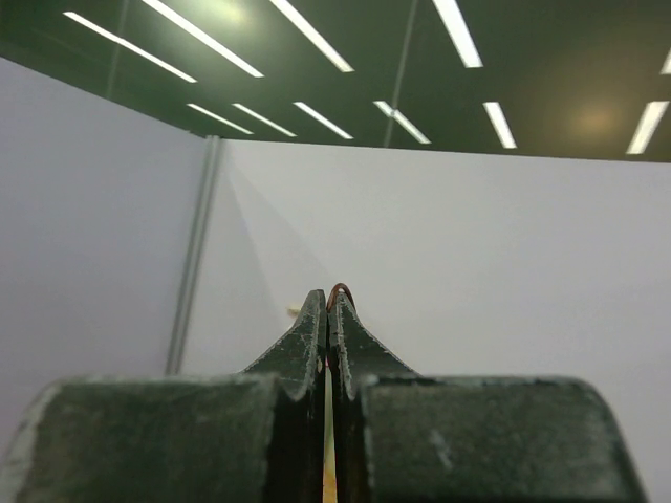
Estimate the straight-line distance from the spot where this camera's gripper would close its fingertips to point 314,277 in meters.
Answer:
0.686

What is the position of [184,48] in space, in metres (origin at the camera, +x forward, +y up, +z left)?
(2.870, 1.438, 1.058)

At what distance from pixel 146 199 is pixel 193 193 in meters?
0.124

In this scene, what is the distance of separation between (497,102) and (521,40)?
406 mm

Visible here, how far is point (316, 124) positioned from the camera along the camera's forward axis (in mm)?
3136

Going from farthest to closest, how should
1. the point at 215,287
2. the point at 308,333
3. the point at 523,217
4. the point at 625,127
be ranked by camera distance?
the point at 625,127, the point at 215,287, the point at 523,217, the point at 308,333

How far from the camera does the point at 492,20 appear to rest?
2.048 metres

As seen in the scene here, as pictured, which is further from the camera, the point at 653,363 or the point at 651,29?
the point at 651,29

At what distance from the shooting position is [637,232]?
1.842 ft

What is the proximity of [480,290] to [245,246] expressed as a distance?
1.710ft

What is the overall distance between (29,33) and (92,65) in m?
0.467

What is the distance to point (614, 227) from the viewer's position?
0.576 metres

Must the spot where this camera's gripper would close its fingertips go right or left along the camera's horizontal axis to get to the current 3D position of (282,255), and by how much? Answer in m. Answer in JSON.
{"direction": "left", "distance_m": 0.107}

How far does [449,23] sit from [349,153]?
1.736m

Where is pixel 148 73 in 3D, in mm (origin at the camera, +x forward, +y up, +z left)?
(3141, 1379, 1433)

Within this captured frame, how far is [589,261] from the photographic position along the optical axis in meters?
0.588

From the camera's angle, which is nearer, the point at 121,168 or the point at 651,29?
the point at 121,168

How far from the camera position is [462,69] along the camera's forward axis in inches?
91.88

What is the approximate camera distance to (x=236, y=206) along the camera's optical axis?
3.152 ft

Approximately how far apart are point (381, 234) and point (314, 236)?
15.0 centimetres

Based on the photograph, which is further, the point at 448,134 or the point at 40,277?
the point at 448,134

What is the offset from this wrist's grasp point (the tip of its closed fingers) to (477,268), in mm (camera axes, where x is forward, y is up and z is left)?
(520, -9, -238)

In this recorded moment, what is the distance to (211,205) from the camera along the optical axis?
39.56 inches

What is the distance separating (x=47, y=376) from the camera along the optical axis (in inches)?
30.39

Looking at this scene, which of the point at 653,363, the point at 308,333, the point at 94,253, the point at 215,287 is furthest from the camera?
the point at 215,287

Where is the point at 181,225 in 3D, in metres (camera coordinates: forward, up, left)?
(0.969, 0.062, 0.359)

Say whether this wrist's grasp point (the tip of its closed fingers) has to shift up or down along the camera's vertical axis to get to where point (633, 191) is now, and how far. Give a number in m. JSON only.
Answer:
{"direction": "up", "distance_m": 0.104}
